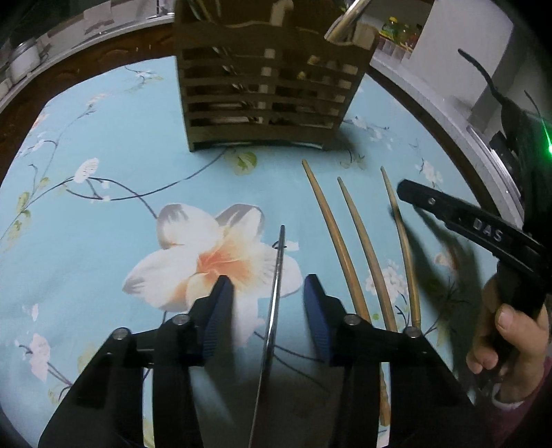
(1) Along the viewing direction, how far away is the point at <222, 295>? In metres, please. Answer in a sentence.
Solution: The point at <222, 295> has a depth from the camera of 0.106 metres.
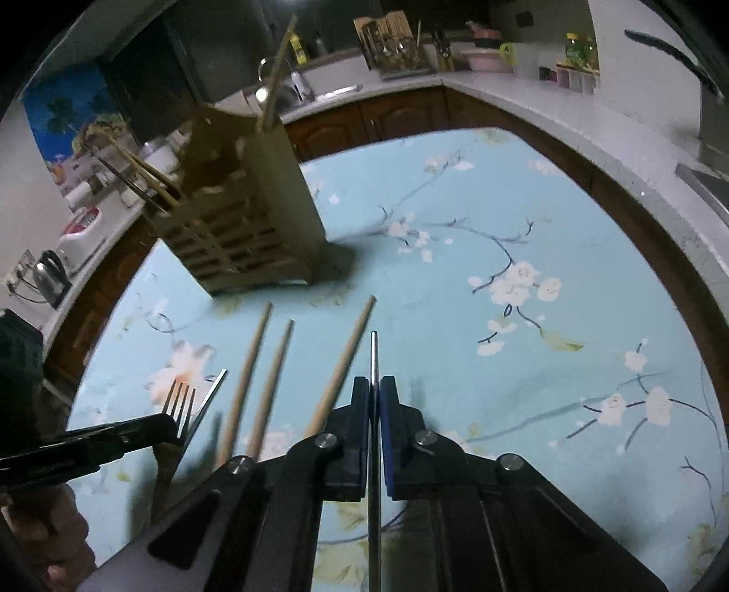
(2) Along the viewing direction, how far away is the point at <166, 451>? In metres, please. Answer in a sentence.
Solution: The point at <166, 451> has a depth from the camera of 0.135 metres.
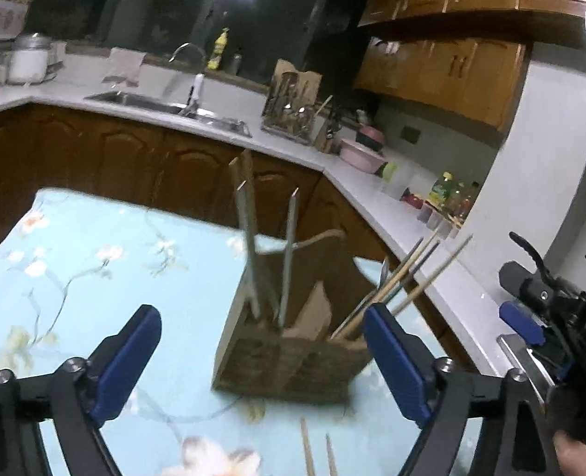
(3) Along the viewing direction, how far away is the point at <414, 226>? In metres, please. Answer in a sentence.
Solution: The point at <414, 226> has a depth from the camera of 0.992 metres.
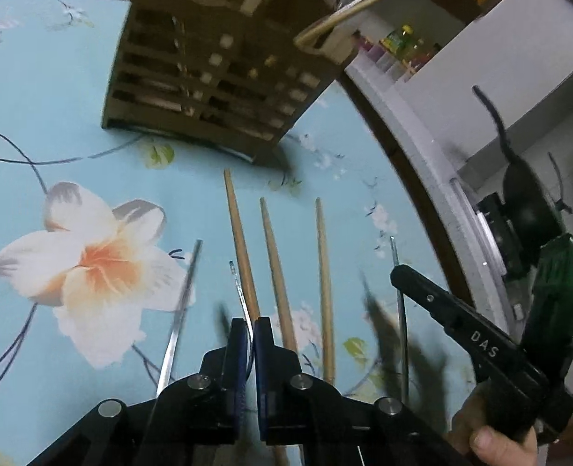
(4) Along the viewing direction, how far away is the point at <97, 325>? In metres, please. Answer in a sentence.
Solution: The point at <97, 325> has a depth from the camera of 0.114 metres.
